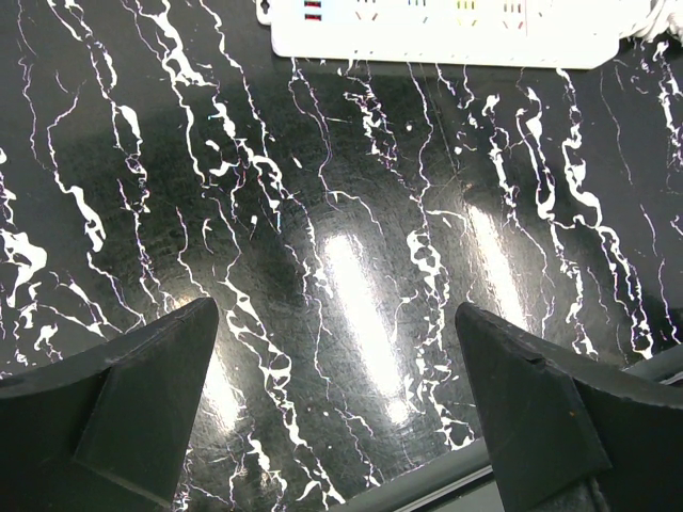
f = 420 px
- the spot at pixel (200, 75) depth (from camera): 33.1 centimetres.
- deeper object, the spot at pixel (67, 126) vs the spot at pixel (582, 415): The spot at pixel (67, 126).
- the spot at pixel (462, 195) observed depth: 37.2 centimetres.
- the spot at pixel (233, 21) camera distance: 33.4 centimetres.
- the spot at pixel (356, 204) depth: 35.6 centimetres.
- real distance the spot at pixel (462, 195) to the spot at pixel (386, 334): 14.1 centimetres.
